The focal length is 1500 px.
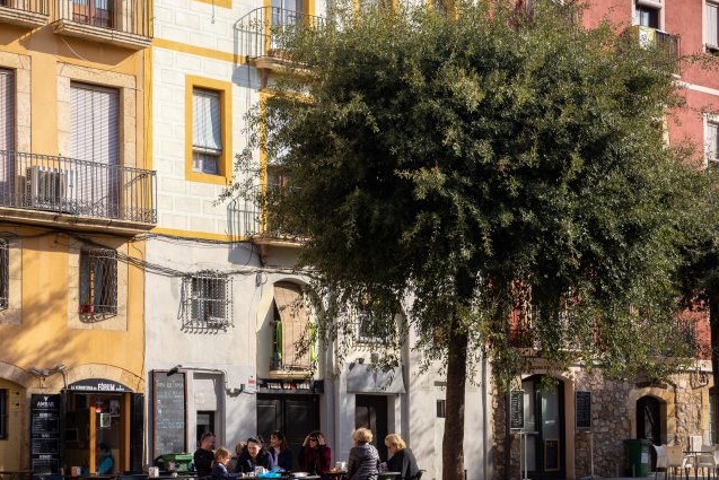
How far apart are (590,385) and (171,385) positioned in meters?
13.4

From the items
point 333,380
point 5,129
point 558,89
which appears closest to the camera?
point 558,89

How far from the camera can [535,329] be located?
24266 millimetres

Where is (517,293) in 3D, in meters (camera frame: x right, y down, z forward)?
(2.58, 0.87, 24.54)

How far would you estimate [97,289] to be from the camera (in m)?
29.2

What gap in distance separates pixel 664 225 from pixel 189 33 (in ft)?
38.0

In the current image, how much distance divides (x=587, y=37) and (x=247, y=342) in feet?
35.7

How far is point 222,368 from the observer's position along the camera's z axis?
1219 inches

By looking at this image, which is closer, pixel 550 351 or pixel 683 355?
pixel 550 351

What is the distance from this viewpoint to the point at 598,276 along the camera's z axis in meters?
24.0

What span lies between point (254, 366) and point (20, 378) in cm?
568

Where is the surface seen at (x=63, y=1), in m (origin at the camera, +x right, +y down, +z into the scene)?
(-5.73, -4.61, 28.83)

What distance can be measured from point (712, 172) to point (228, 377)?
10.7 m

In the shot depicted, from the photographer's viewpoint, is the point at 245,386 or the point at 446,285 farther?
the point at 245,386

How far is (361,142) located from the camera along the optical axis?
76.7ft

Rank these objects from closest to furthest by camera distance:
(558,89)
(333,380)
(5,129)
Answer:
(558,89) → (5,129) → (333,380)

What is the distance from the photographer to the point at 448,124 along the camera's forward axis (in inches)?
901

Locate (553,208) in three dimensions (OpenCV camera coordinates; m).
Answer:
(2.96, -0.48, 22.95)

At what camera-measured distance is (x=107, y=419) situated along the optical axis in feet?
95.9

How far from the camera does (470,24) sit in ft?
78.2

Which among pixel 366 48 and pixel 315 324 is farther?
pixel 315 324

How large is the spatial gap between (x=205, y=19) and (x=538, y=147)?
10.6 m

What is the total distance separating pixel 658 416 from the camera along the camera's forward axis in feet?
136
